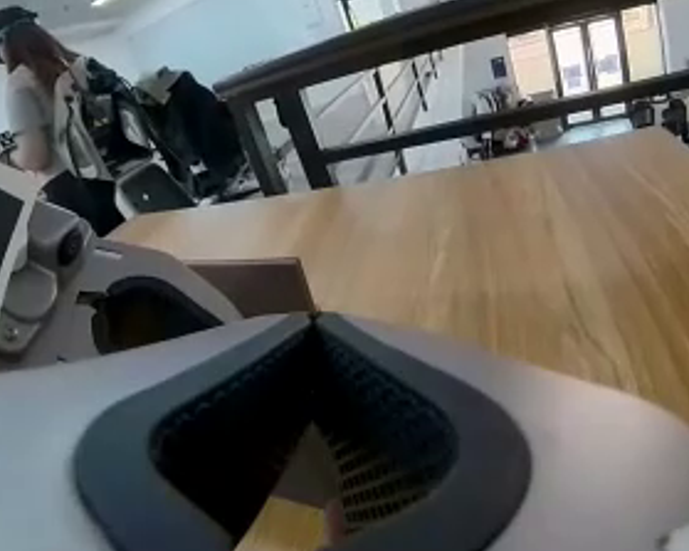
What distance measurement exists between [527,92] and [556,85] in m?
0.61

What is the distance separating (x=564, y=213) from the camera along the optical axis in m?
0.41

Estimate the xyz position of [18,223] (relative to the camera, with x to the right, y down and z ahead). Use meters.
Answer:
(-0.135, -0.011, 0.126)

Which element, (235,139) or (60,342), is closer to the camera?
(60,342)

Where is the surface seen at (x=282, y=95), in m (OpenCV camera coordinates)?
(-0.130, -0.368, 0.704)

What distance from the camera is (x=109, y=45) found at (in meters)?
4.71

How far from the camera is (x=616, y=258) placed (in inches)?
12.93

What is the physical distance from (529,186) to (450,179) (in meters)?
0.13

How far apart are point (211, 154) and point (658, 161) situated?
6.916ft

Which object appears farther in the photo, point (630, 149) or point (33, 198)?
point (630, 149)

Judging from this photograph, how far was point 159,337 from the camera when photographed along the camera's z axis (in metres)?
0.21

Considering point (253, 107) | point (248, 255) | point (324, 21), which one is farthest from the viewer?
point (324, 21)

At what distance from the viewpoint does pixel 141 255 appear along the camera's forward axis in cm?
19.2

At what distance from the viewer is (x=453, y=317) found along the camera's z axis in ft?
1.17

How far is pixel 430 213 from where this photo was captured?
51.1cm

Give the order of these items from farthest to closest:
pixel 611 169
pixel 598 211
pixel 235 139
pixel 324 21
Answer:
pixel 324 21, pixel 235 139, pixel 611 169, pixel 598 211

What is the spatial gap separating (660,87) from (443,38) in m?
0.45

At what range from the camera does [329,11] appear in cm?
413.3

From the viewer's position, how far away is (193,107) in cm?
181.3

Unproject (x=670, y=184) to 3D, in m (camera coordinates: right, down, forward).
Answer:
(0.392, -0.078, 0.364)

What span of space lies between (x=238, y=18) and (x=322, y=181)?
5.11 meters

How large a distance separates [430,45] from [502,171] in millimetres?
275

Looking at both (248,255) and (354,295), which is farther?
(248,255)
